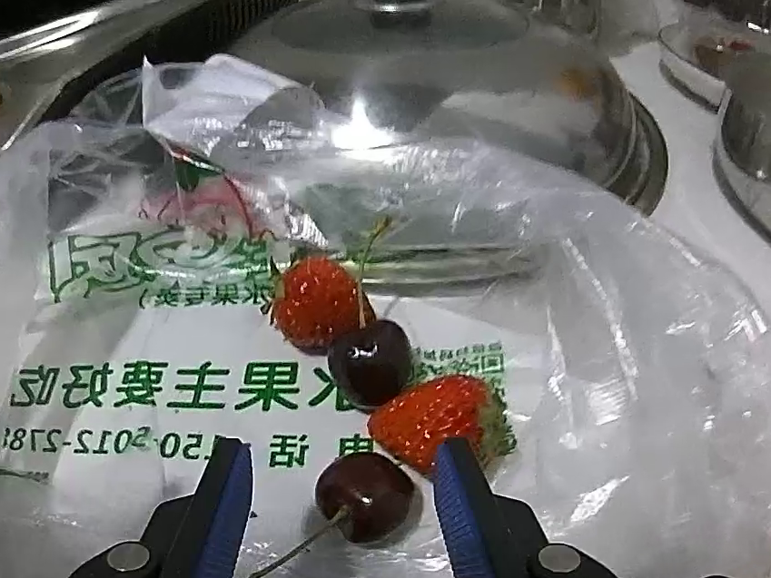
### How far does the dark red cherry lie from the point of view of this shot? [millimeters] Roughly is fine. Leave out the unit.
146

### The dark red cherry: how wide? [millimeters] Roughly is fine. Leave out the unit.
28

